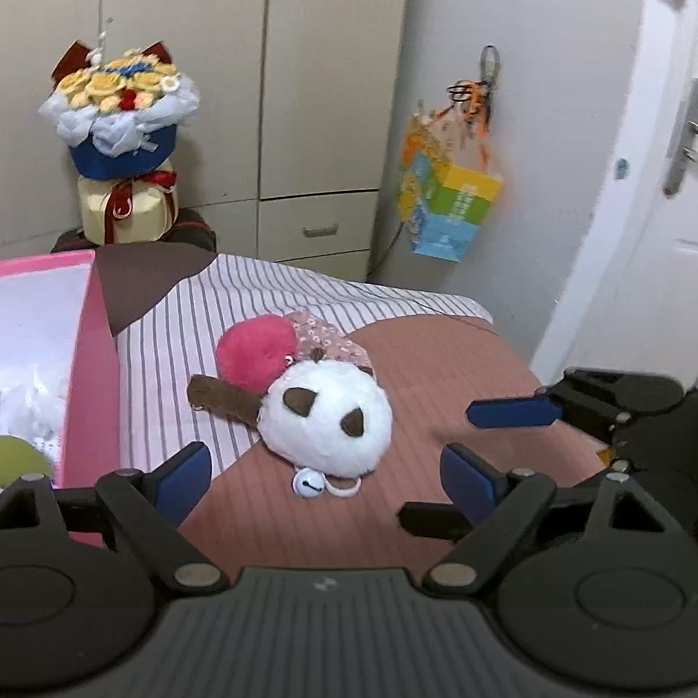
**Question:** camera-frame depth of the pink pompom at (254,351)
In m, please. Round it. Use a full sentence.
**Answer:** Measured from the camera, the pink pompom at (254,351) is 0.29 metres away.

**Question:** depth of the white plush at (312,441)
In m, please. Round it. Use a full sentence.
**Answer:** Measured from the camera, the white plush at (312,441) is 0.25 metres away.

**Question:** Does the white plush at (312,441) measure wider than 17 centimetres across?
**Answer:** Nope.

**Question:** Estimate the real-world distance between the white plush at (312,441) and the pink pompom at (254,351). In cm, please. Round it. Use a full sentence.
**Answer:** The white plush at (312,441) and the pink pompom at (254,351) sit about 8 centimetres from each other.

